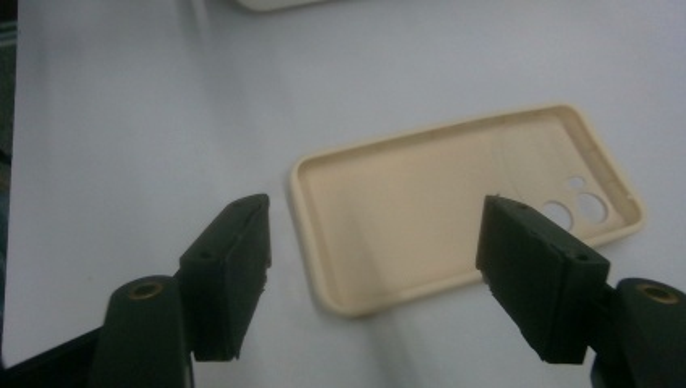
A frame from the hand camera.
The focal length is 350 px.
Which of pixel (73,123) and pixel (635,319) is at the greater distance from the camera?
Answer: Pixel (73,123).
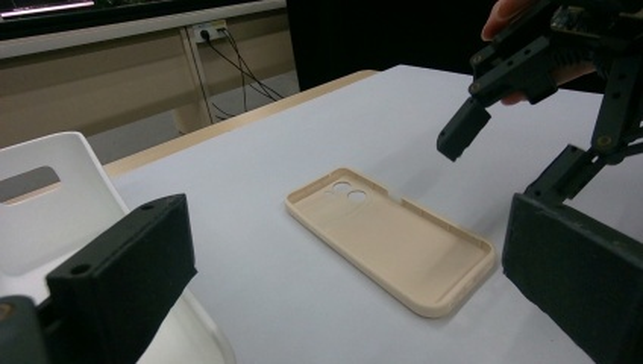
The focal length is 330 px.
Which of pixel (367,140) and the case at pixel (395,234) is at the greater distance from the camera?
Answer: Pixel (367,140).
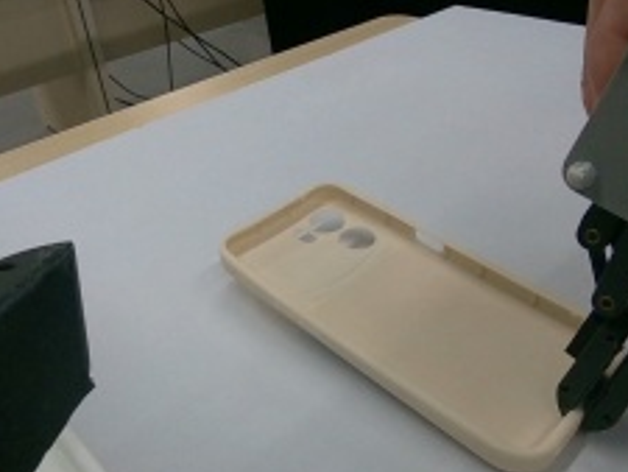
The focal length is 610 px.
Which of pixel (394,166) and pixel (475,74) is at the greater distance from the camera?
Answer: Pixel (475,74).
